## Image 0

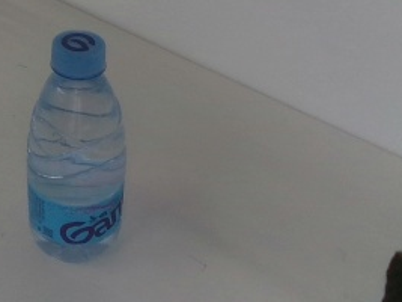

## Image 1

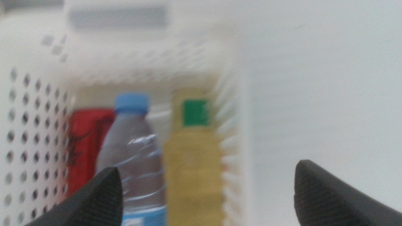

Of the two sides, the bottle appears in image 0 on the left.
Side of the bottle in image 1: left.
